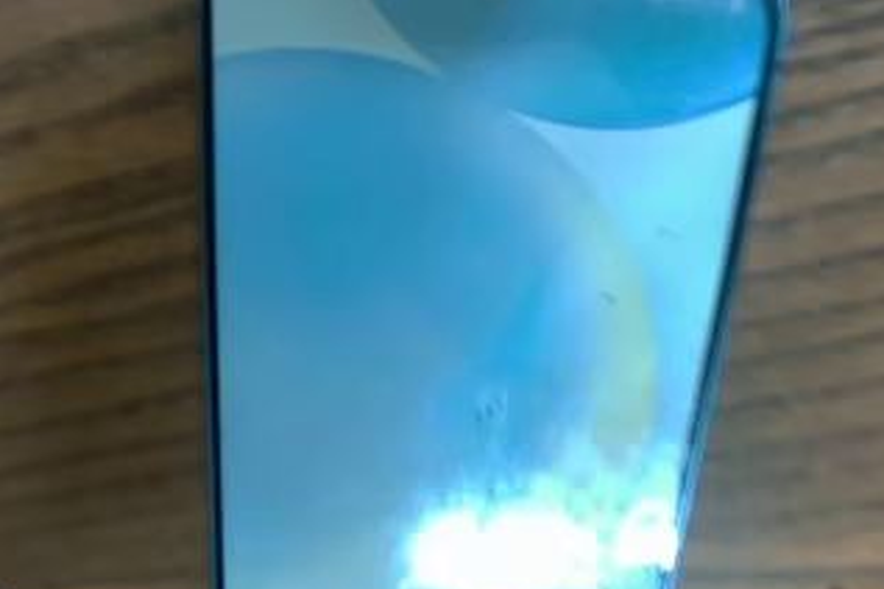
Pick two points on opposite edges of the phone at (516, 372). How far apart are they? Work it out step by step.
Physical size ≈ 7.4 cm
Endpoints: (209, 368), (713, 376)
Size in pixels = √((713 − 209)² + (376 − 368)²) = 504 px
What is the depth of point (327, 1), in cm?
11.3
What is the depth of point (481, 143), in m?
0.120
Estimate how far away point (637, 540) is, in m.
0.144
